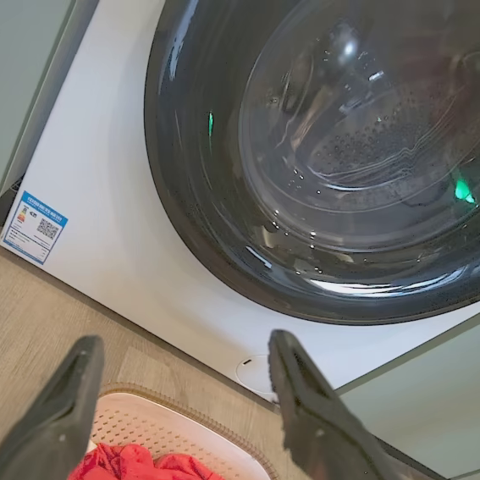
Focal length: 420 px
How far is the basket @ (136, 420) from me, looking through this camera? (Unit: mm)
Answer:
508 millimetres
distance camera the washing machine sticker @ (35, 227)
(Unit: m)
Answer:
0.60 metres
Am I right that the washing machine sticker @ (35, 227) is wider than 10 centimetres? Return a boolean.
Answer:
false
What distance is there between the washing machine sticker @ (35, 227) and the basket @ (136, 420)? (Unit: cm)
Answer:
31 centimetres
